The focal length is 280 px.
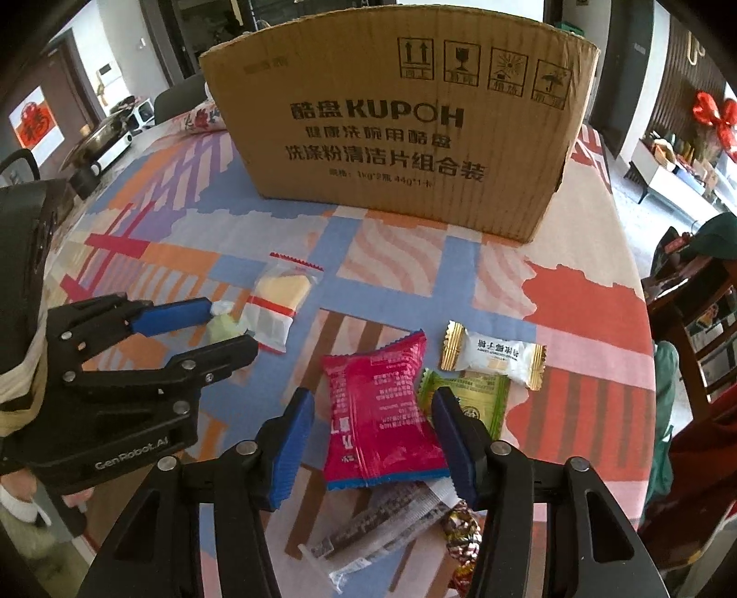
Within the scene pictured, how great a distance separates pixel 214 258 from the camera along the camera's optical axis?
0.201 metres

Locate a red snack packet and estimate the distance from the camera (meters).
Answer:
(380, 414), 0.108 meters

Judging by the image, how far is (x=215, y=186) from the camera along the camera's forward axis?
257mm

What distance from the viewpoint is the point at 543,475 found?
6.5 centimetres

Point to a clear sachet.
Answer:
(383, 525)

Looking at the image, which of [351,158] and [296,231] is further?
[296,231]

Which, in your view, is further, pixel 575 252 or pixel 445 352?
pixel 575 252

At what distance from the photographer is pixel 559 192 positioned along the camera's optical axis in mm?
203

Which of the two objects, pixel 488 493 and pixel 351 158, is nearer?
pixel 488 493

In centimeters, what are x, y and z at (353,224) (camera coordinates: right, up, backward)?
(-1.4, 6.7, -19.9)

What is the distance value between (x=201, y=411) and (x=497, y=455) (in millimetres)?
159

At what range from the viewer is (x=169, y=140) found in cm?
41.7

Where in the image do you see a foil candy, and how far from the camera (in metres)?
[461, 538], 0.086 metres

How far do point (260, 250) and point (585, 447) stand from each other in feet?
0.820

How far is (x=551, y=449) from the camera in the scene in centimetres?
11.5

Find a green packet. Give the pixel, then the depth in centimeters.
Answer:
(475,396), 12.0 centimeters

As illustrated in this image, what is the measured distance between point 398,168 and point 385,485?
0.176m

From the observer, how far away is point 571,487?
0.174ft

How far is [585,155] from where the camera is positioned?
0.788ft

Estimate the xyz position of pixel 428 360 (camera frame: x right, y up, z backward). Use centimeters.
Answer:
(2.9, -2.3, -14.6)

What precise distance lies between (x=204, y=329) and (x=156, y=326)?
0.038 meters
